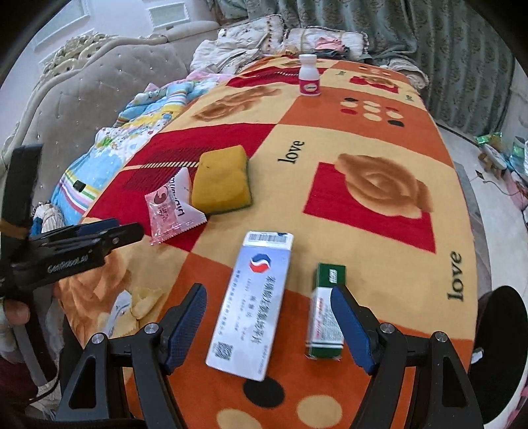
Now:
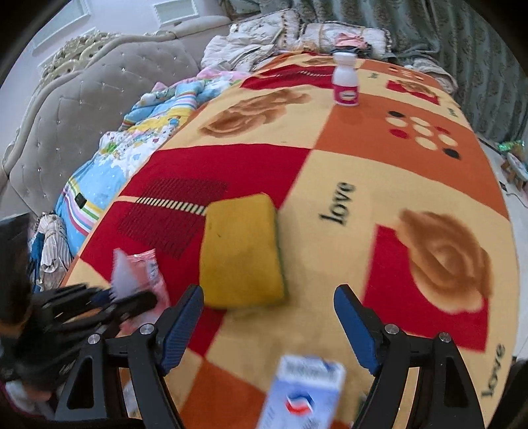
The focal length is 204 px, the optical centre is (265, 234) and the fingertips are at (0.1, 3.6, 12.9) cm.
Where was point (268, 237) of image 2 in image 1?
[240, 165]
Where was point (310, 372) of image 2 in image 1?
[268, 237]
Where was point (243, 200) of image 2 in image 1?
[224, 149]
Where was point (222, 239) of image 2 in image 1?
[210, 169]
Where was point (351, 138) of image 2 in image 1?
[308, 116]
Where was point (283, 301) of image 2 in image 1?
[249, 206]
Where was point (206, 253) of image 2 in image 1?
[198, 179]
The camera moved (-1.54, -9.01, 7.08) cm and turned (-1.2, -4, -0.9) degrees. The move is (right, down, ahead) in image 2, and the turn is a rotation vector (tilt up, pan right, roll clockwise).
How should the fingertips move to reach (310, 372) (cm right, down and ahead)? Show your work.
Match in image 1: (268, 237)
Lens distortion: too large to triangulate
Depth by eye ~ 11.0 cm
Right of the camera ~ 2.9 cm
Down from the camera ~ 9.1 cm
Offset = (right, down, depth) - fingertips = (2.9, 9.1, 11.0) - (0.1, 3.6, 12.9) = (2.8, 5.5, -1.9) cm
Would the fingertips close on that exact spot? no
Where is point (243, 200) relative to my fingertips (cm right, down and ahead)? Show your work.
Match in image 1: (224, 149)
Lens distortion: too large to triangulate
Depth by eye ~ 18.5 cm
Right of the camera = (x - centre x) * depth / focal length = (243 - 265) * 18.5 / 204 = -2.0 cm
Down from the camera = (y - centre y) * depth / focal length = (200 - 234) * 18.5 / 204 = -3.1 cm
Offset = (right, down, depth) - fingertips = (-2.0, -3.1, 18.5) - (0.1, 3.6, 12.9) = (-2.1, -6.7, 5.6) cm
Would the fingertips close on that exact spot? no
